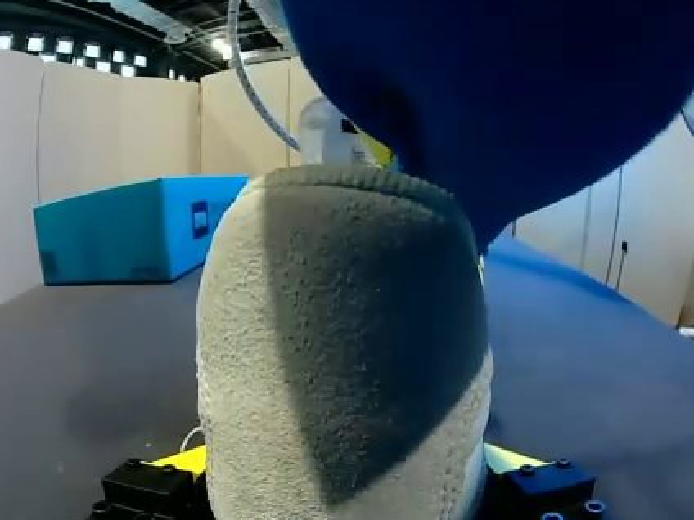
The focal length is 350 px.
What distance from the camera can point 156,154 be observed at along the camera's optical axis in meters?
2.319

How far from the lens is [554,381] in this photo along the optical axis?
0.198 metres

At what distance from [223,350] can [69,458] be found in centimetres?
15.9

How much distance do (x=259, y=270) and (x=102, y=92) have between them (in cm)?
270.2

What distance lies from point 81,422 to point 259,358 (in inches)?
7.33

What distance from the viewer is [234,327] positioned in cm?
6.1

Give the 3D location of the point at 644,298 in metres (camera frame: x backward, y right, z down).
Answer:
(-1.854, 2.195, 0.180)

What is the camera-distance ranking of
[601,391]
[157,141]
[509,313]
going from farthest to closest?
[157,141]
[509,313]
[601,391]

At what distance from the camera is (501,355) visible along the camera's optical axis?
239 millimetres

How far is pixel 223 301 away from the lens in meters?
0.062

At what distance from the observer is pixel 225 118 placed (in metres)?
2.564

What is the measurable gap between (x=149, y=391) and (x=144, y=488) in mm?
158

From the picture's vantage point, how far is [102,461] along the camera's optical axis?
4.73 inches

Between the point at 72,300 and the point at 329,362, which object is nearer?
the point at 329,362

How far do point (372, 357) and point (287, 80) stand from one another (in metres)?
2.761

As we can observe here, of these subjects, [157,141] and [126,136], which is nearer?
[126,136]

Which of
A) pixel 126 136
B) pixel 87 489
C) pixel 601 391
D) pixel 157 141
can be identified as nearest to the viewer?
pixel 87 489

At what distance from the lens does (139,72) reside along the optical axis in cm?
382.8

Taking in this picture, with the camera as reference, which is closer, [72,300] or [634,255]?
[72,300]

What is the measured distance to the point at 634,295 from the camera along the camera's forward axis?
6.158 feet

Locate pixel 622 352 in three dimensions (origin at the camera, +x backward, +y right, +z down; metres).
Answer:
(-0.231, 0.250, 0.072)

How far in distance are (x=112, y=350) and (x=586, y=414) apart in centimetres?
35.8

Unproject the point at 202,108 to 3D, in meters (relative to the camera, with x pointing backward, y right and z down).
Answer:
(-2.597, -1.223, -1.340)
